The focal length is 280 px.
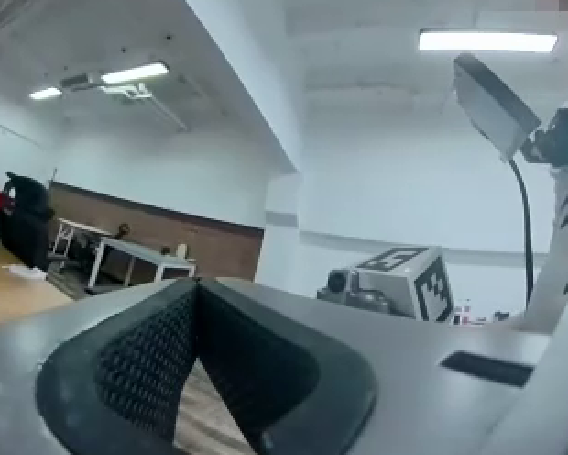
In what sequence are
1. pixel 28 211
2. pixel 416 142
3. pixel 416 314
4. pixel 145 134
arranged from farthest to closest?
pixel 145 134, pixel 416 142, pixel 28 211, pixel 416 314

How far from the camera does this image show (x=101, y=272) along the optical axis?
13.030 feet

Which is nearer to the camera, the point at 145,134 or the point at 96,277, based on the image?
the point at 96,277

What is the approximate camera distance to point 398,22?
91.03 inches

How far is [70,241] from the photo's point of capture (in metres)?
3.66

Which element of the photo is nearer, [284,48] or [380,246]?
[284,48]

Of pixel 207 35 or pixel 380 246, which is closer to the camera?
pixel 207 35

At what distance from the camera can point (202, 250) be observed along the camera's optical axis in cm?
384.9

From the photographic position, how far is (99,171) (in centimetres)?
425.8

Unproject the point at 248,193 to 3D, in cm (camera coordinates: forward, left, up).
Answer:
(377.7, 47.0, 44.8)

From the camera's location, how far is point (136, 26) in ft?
8.06

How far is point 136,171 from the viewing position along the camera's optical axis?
4.13 metres

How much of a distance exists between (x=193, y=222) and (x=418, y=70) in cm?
354.0

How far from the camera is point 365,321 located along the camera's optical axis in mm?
85

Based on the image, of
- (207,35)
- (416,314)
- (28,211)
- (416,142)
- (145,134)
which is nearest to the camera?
(416,314)

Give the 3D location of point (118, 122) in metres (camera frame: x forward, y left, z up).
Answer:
(4.339, 3.106, 1.910)

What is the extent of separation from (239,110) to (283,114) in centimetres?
68.0

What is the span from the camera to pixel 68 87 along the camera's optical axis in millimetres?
2977

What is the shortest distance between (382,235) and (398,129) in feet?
4.24

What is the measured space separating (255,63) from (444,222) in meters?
2.63

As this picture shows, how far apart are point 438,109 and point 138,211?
14.955 feet

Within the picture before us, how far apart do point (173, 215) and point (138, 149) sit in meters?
1.43

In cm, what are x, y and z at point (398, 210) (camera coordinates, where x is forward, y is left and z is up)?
(326.3, -129.1, 15.3)
